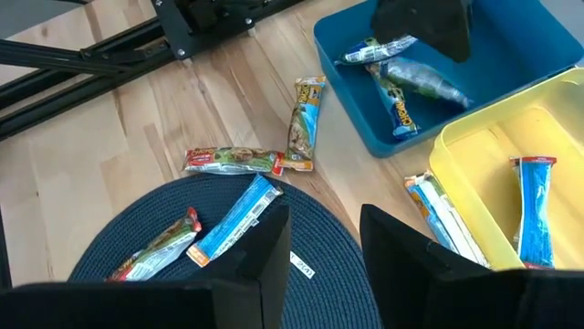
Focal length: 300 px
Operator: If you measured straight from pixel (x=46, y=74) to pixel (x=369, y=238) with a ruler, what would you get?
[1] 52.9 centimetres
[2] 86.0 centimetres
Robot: [1] 52.9 centimetres
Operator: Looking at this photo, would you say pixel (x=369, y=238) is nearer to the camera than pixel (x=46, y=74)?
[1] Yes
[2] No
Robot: [1] Yes
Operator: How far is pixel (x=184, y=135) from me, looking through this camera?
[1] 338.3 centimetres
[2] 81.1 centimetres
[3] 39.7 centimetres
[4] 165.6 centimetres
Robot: [3] 39.7 centimetres
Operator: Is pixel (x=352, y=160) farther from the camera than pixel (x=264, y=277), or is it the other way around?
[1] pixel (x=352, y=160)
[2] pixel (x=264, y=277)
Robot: [1] pixel (x=352, y=160)
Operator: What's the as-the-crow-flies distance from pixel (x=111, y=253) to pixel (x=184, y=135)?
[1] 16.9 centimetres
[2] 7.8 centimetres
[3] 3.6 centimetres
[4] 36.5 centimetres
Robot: [1] 16.9 centimetres
